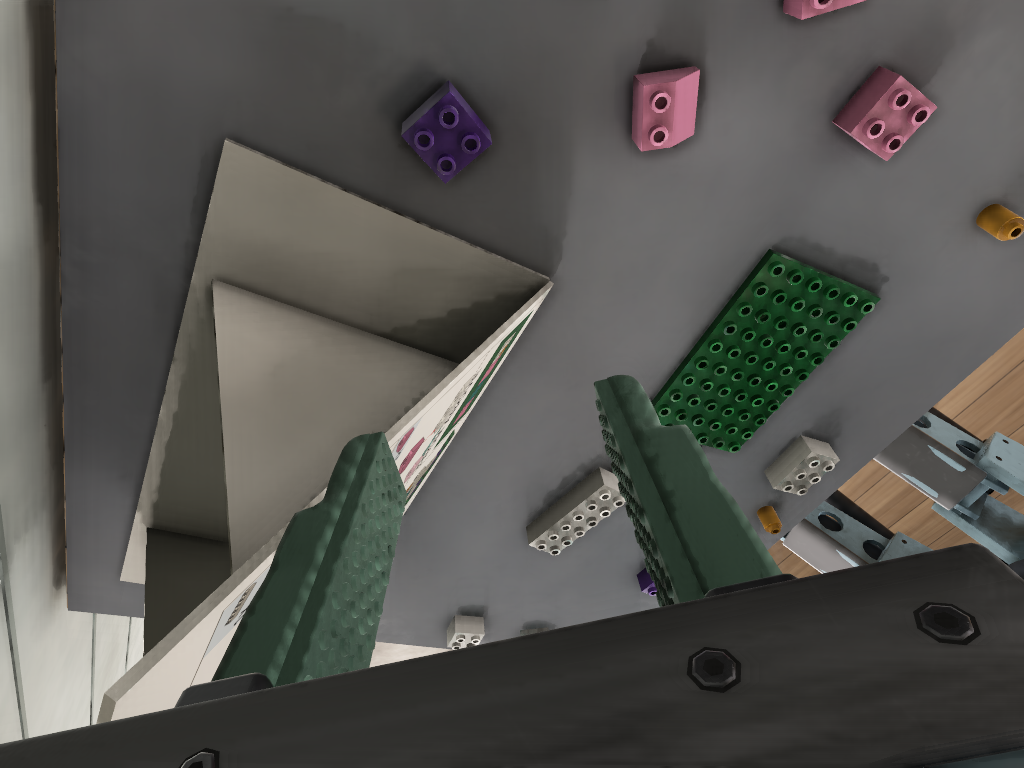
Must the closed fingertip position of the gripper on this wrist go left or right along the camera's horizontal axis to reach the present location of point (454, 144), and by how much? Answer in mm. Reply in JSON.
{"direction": "left", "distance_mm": 25}

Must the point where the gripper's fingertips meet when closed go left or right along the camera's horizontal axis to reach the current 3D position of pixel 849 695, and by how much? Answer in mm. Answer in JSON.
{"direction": "right", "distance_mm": 32}

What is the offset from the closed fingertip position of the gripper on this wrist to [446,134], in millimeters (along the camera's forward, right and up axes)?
(141, -28, 135)

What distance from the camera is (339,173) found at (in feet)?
1.045

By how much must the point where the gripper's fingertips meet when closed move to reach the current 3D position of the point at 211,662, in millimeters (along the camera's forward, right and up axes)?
(26, -85, -68)

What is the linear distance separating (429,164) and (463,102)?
0.110 feet

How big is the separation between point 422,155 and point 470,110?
3.3cm

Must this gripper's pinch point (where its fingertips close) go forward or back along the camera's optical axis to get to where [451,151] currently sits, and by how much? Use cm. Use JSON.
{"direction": "forward", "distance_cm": 14.6}

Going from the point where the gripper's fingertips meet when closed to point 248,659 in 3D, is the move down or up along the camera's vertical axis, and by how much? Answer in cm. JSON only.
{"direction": "down", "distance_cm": 2.6}

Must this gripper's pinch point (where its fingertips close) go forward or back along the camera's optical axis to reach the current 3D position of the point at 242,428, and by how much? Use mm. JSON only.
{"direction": "forward", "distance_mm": 130}

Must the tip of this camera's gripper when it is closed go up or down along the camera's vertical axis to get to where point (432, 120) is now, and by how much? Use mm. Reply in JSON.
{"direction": "up", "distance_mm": 140}

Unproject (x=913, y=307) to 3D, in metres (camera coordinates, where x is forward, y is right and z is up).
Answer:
(0.421, 0.281, 0.054)

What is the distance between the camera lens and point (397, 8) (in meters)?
0.273

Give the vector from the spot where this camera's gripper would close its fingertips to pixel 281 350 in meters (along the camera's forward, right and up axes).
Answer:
(0.180, -0.124, 0.033)

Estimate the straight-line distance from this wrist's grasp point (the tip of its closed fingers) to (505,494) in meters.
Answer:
0.365

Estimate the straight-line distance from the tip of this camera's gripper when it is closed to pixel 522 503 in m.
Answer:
0.378

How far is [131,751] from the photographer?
0.062 meters

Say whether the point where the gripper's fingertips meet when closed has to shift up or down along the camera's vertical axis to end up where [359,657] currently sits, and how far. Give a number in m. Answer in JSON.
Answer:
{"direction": "down", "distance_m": 0.033}

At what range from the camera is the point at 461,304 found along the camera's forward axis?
1.235ft

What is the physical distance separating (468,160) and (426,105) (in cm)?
3.2
